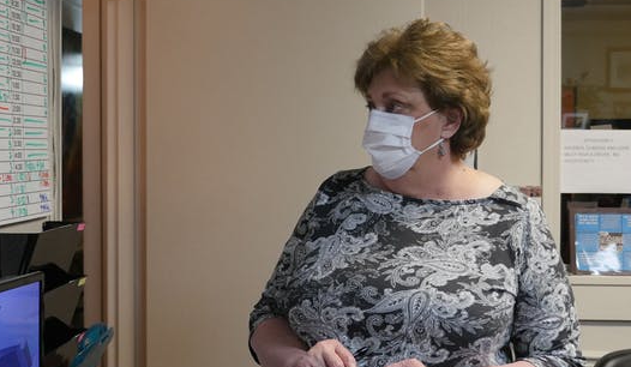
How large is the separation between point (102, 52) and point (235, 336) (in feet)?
4.04

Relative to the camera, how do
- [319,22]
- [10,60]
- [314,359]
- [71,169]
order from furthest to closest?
[71,169] → [319,22] → [10,60] → [314,359]

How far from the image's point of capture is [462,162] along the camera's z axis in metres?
1.61

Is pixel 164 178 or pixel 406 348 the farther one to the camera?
pixel 164 178

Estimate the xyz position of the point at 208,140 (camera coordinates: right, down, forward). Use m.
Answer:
(-0.40, -0.16, 2.77)

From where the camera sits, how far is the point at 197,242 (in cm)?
279

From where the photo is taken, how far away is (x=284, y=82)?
2.74 m

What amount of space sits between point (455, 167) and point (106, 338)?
84cm

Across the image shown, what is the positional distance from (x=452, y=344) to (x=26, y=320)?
0.83 meters

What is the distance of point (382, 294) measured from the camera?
1.39 metres

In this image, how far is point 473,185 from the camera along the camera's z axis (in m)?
1.52

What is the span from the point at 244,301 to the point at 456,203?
1460mm

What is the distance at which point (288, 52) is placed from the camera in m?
2.73

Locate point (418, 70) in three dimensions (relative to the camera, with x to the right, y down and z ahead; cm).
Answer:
(20, -23, 147)

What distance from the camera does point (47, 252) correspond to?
71.5 inches

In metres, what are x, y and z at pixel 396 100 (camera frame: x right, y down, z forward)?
(0.17, -0.17, 1.52)

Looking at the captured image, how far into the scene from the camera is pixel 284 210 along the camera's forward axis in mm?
2751

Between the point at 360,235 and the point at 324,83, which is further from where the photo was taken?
the point at 324,83

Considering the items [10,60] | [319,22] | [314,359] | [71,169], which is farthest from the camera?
[71,169]

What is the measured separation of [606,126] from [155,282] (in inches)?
72.5

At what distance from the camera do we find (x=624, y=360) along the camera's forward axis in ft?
7.79

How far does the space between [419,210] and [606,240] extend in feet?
5.44

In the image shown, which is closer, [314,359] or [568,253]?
[314,359]
